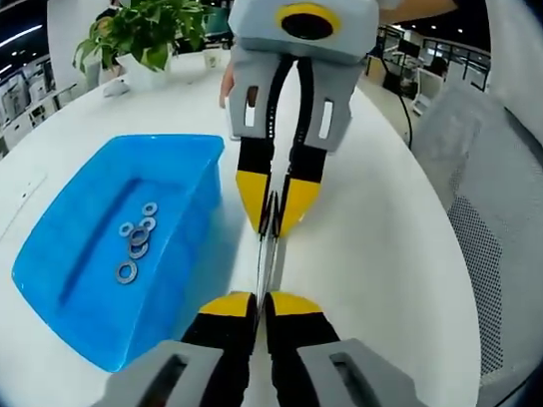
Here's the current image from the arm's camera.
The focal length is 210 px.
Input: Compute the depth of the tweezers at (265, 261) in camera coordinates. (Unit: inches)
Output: 5.7 inches.
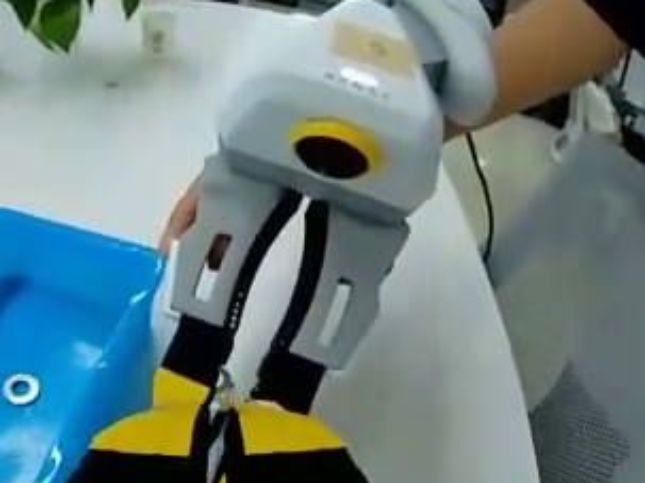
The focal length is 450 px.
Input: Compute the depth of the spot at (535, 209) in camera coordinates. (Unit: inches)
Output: 15.8 inches.
